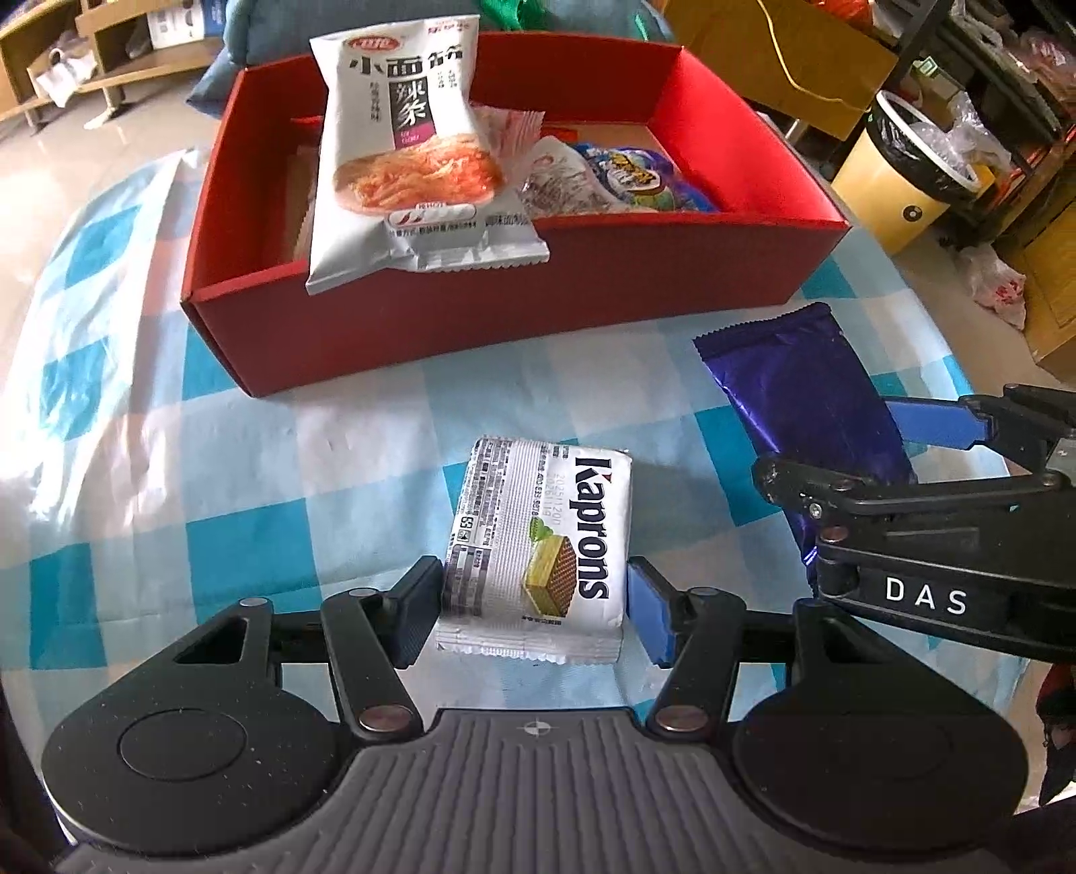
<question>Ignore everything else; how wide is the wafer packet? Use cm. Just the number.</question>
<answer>5.3</answer>
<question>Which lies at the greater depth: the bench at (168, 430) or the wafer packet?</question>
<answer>bench</answer>
